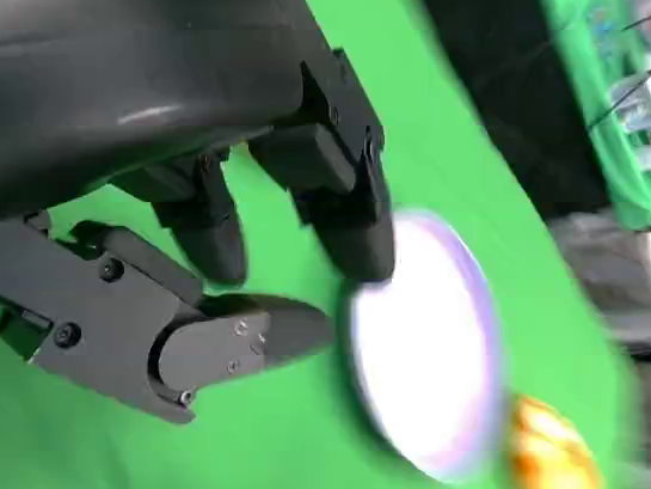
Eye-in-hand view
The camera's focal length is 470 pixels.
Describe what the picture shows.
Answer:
A dark robotic gripper with several fingers hovers over a green surface beside a blurred white plate with a purplish rim and an orange-and-white object, with a green basket in the upper right corner.
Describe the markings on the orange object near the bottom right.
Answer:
blurry white stripes or patches
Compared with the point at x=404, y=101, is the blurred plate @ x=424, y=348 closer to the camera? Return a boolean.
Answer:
true
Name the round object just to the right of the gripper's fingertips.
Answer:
a white plate
